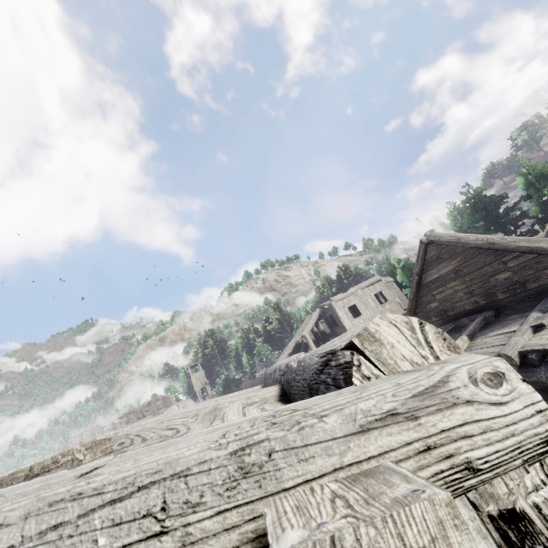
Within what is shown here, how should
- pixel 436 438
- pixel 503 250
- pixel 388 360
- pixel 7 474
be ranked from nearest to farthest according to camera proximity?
pixel 436 438, pixel 388 360, pixel 7 474, pixel 503 250

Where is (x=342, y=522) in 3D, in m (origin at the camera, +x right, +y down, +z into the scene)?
(0.14, 0.51, 0.57)

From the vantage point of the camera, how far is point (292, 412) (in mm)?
971

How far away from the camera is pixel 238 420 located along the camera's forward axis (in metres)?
0.98

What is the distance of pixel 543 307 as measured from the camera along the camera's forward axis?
6629mm

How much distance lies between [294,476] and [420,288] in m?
11.5

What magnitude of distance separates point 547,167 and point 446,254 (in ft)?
62.8

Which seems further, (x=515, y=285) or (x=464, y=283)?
(x=464, y=283)

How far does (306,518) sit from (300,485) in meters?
0.16

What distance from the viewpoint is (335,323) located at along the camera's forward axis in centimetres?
2080

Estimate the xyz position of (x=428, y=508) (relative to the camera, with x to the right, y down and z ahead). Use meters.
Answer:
(0.33, 0.50, 0.58)

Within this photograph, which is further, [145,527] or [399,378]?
[399,378]

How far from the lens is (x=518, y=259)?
23.7 ft

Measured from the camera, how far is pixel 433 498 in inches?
23.1

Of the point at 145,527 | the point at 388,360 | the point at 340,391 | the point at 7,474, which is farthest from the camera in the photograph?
the point at 7,474

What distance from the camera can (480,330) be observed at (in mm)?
8133

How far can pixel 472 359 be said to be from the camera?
1.11 metres

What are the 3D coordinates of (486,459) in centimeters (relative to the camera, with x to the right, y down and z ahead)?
(67, 59, 87)

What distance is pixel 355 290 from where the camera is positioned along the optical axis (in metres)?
20.2

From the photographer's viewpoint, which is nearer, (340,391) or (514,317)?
(340,391)

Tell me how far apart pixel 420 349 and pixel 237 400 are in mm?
2215

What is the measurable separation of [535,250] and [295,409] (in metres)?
8.68

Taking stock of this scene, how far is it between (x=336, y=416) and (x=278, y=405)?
5.94ft
